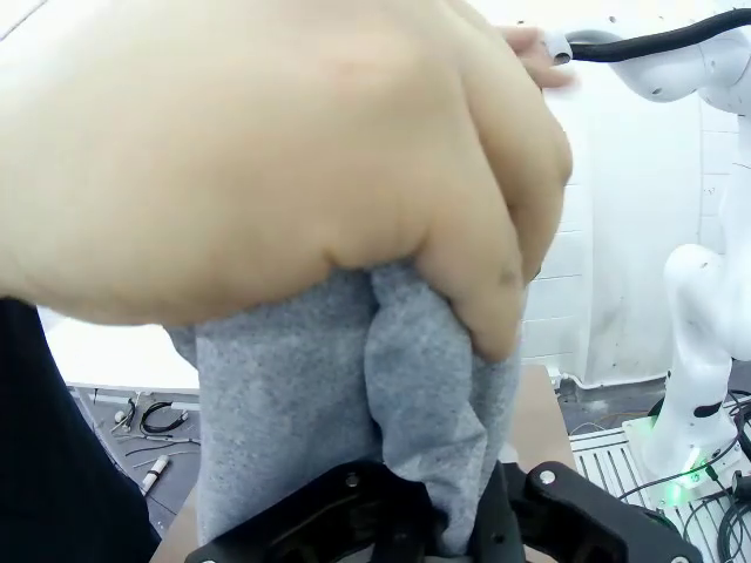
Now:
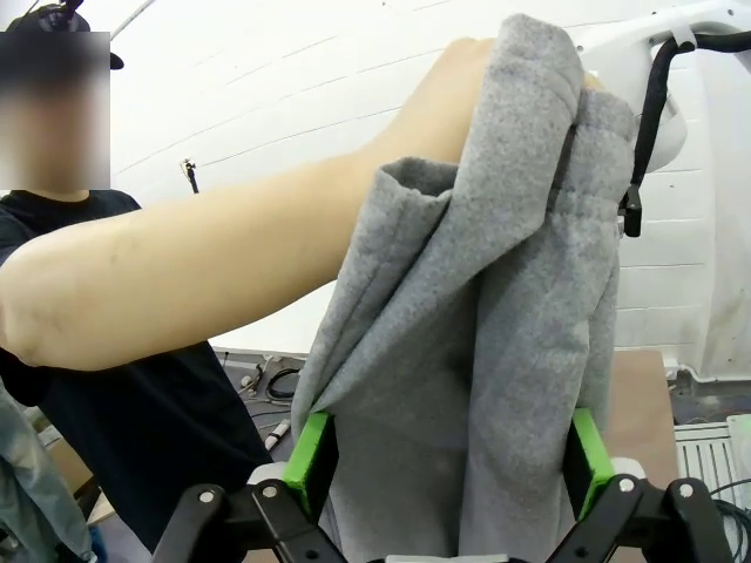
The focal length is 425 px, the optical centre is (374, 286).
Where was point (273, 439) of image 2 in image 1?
[153, 476]
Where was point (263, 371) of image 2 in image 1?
[135, 405]
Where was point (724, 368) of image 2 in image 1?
[609, 374]
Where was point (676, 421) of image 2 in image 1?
[568, 431]
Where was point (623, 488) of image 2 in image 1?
on the gripper
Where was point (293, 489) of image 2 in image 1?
on the gripper
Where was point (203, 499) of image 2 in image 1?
on the gripper
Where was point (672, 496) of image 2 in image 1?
on the gripper
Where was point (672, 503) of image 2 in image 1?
on the gripper
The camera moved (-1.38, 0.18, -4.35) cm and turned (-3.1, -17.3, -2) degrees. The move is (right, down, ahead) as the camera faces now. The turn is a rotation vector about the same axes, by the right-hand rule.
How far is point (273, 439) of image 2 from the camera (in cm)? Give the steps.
Same point in image 1: (153, 476)
Lens distortion: too large to triangulate
Estimated depth ≈ 209.6 cm
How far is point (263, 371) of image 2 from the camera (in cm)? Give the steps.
Same point in image 1: (135, 405)
Lens distortion: too large to triangulate
Estimated depth ≈ 277.7 cm
